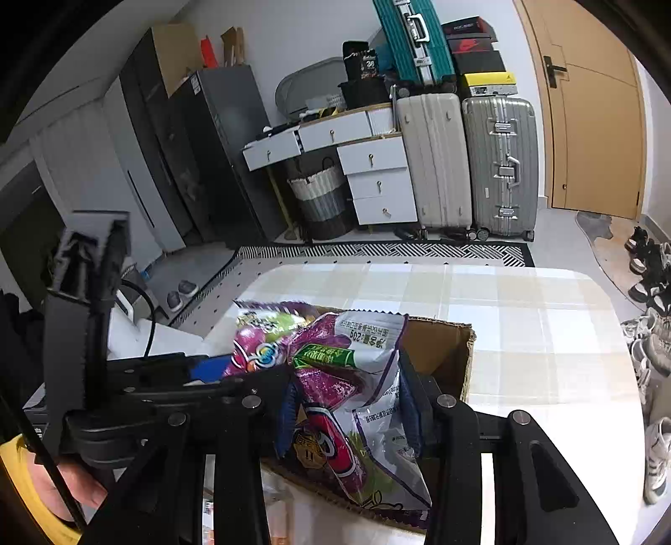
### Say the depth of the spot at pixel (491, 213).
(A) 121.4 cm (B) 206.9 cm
A

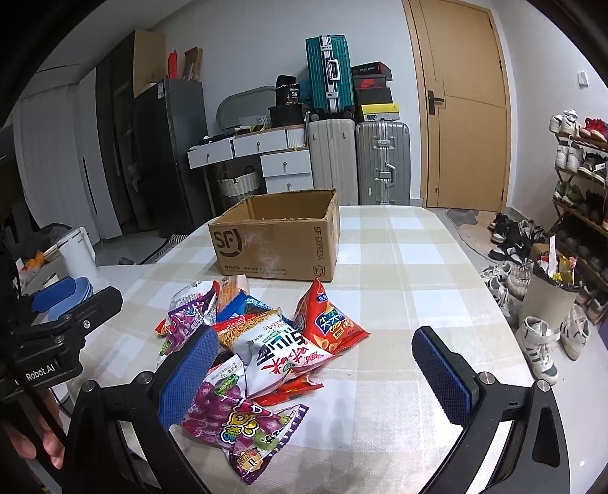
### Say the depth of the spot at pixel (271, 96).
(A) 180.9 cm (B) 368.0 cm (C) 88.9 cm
A

